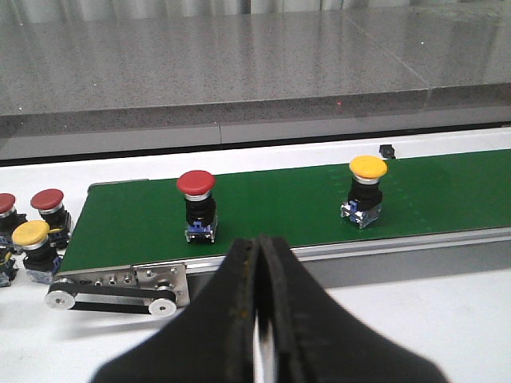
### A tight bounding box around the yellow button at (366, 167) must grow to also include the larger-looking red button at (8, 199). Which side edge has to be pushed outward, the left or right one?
Left.

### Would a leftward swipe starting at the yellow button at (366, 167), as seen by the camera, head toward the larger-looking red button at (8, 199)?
Yes.

